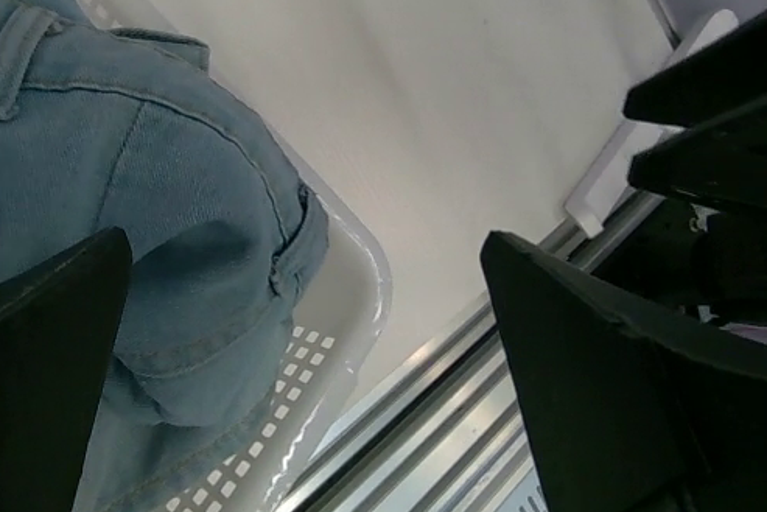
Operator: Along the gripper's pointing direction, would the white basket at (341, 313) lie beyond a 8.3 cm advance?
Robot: No
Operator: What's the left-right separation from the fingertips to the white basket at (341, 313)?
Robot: Maybe 14 mm to the right.
